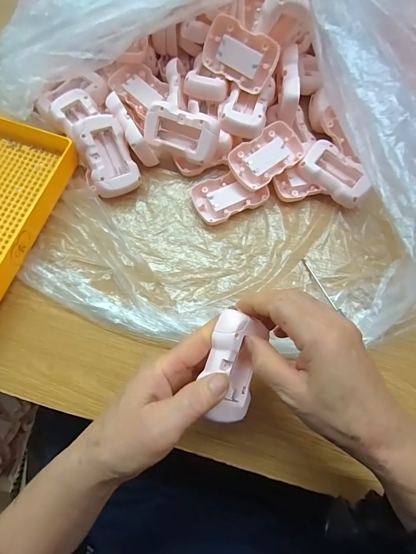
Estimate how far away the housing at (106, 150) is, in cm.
35.9
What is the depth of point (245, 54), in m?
0.358
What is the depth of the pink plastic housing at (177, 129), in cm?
36.4
